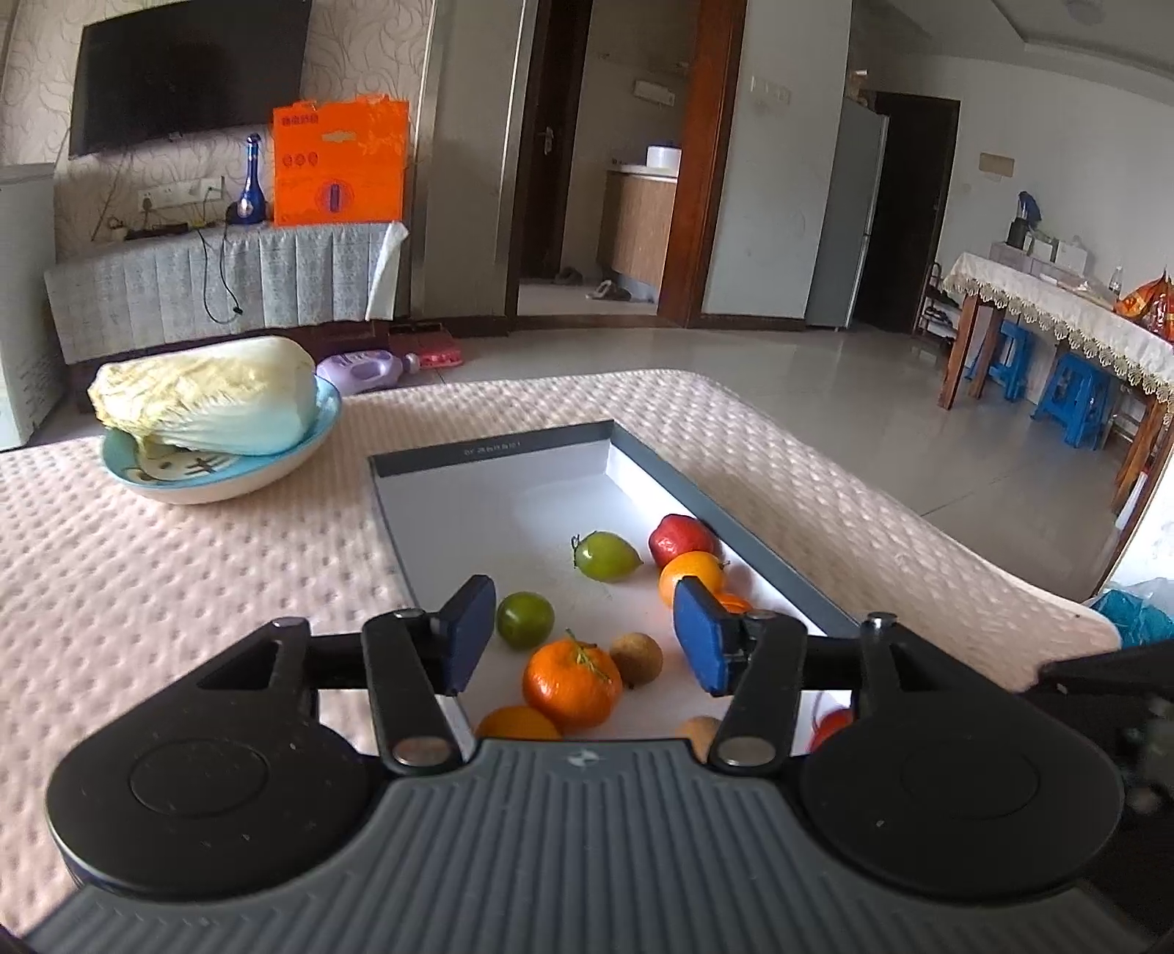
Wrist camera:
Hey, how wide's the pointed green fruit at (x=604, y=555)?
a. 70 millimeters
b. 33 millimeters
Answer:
b
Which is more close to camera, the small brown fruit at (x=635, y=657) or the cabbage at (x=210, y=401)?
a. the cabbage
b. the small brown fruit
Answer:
b
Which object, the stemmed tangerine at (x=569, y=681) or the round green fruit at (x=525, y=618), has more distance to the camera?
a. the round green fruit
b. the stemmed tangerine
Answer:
a
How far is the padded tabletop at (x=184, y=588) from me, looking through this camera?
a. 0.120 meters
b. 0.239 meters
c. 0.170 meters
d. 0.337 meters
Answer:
b
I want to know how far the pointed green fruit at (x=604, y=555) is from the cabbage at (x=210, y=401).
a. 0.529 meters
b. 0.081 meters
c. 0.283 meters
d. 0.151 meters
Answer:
c
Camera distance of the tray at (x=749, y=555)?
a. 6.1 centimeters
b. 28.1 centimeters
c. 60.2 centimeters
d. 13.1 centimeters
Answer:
b
